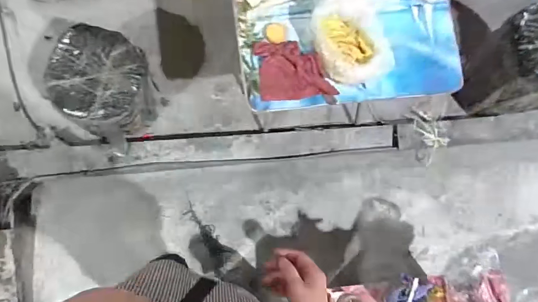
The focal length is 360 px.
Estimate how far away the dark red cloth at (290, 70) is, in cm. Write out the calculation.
Edge pixels: (258, 91), (337, 91)
Physical size ≈ 21.0 cm
Size in the image = 337 − 258 = 79 px
Depth = focal length × physical size ÷ size in the image = 360 × 21.0 ÷ 79 = 95.7 cm
